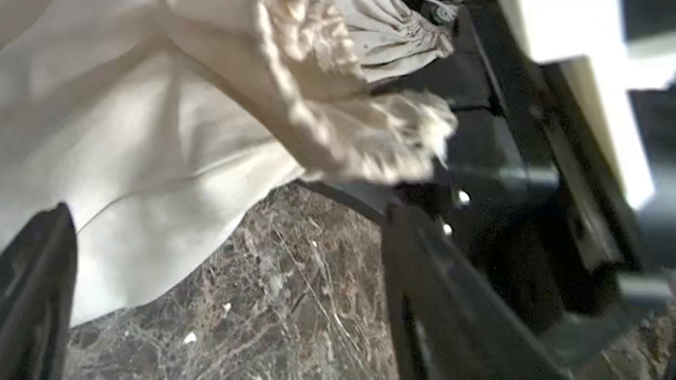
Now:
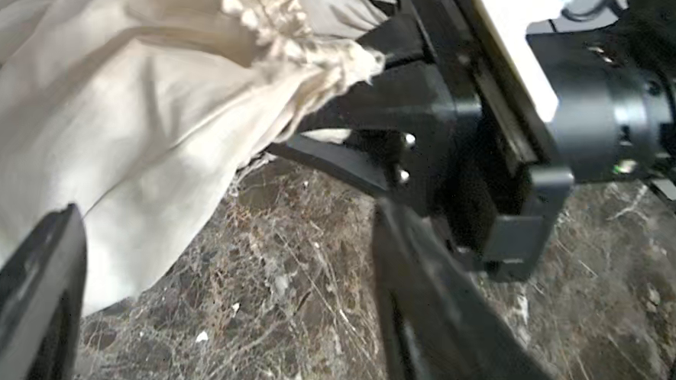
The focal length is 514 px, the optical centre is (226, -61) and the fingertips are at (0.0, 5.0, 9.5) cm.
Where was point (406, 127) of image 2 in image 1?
[462, 186]
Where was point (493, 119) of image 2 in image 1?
[566, 190]
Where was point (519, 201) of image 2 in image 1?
[597, 303]
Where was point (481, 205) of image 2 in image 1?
[540, 289]
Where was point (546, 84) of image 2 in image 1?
[645, 171]
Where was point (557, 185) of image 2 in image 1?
[649, 296]
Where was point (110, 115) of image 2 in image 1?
[121, 129]
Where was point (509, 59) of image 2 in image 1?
[605, 138]
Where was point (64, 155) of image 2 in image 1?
[67, 173]
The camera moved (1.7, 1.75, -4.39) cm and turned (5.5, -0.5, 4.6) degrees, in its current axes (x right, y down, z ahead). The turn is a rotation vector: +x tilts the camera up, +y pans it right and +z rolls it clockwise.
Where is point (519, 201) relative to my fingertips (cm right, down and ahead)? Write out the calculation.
Same point in image 1: (597, 303)
Lens distortion: small
Without the rotation = (597, 303) rotated by (-5.5, 0.5, -4.6) degrees = (665, 351)
Parallax in y = 351 − 201 = 150 px
Pixels from centre = 351 − (-61) = 412 px
Depth = (focal length × move down − pixels from centre × move ahead) ÷ parallax = (514 × 1.75 − 412 × (-4.39)) ÷ 150 = (899.5 − (-1808.68)) ÷ 150 = 2708.18 ÷ 150 = 18.1 cm
Right of the camera ≈ 10.4 cm
Down from the camera ≈ 8.7 cm
From the fingertips = (right, down, depth) − fingertips = (10.4, 8.7, 18.1) − (0.0, 5.0, 9.5) = (10.4, 3.7, 8.6) cm
Between the fingers? no
